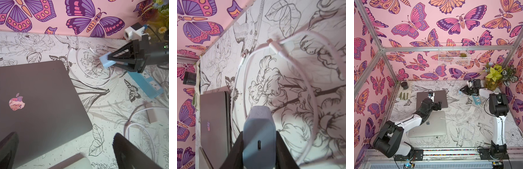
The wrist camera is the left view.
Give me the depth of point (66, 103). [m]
0.241
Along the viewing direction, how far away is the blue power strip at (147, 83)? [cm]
39.8
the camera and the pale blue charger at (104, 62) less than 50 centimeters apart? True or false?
True.
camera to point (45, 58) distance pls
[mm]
308
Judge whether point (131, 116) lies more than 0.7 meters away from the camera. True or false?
False.
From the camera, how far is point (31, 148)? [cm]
16.3
